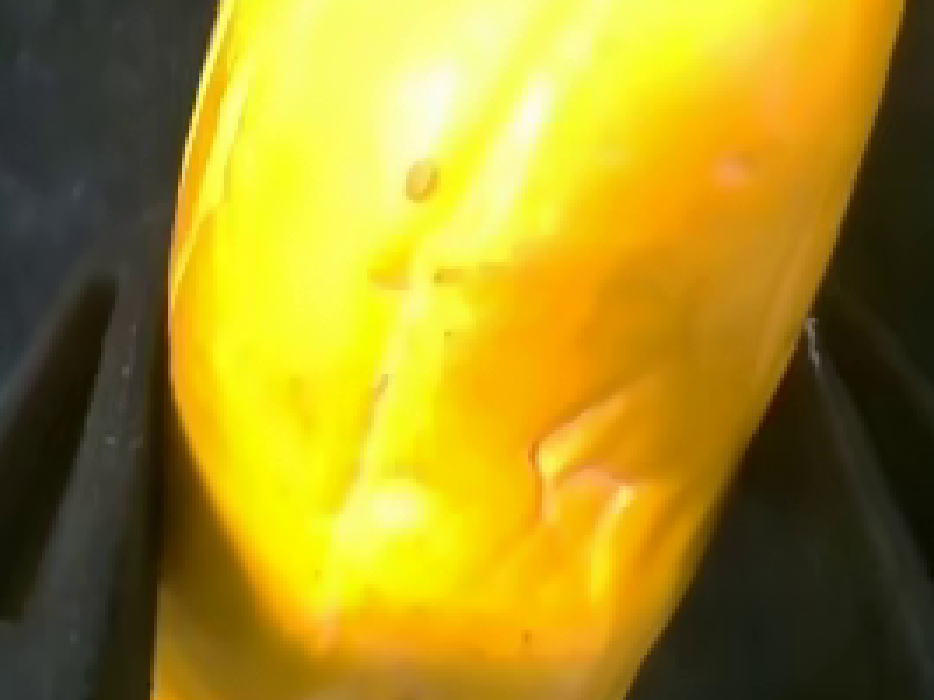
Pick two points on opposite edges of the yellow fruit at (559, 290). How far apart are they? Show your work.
Real size: about 5.6 cm
Opposite edges: (179, 195), (787, 347)
Apparent size = sqrt((787 - 179)^2 + (347 - 195)^2) = 627 px
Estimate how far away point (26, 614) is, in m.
0.092
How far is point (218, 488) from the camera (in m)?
0.104
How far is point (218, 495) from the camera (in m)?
0.104
